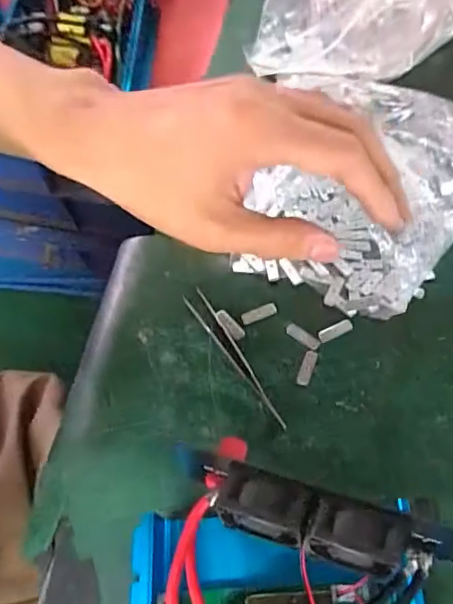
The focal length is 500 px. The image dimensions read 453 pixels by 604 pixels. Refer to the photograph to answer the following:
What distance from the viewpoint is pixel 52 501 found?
311mm

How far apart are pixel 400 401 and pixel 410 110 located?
0.785 ft

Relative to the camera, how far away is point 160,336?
1.175 ft

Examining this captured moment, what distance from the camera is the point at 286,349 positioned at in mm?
347

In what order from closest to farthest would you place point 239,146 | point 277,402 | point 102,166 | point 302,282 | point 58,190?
point 239,146 < point 102,166 < point 277,402 < point 302,282 < point 58,190

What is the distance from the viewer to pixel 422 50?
0.466m

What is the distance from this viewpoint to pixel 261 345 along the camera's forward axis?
13.77 inches

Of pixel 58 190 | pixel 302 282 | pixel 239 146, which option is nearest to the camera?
pixel 239 146

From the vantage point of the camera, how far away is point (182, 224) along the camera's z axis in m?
0.251

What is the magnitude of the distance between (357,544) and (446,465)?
0.459ft

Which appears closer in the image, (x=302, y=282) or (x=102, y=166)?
(x=102, y=166)

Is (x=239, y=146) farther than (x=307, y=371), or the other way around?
(x=307, y=371)

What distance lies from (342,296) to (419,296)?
2.27 inches

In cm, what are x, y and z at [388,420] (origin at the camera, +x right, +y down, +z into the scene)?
(10.9, 7.9, 31.4)

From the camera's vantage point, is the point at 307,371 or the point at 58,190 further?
the point at 58,190

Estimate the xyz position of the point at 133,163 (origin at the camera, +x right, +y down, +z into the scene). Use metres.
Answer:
(-0.040, -0.061, 0.252)

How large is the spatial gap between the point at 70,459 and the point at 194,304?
5.13 inches

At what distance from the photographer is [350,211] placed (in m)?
0.403

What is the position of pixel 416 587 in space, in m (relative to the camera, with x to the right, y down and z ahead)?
(0.083, 0.125, 0.195)

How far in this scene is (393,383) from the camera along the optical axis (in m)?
0.326

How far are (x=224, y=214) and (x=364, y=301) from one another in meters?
0.160

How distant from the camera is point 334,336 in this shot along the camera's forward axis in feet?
1.142
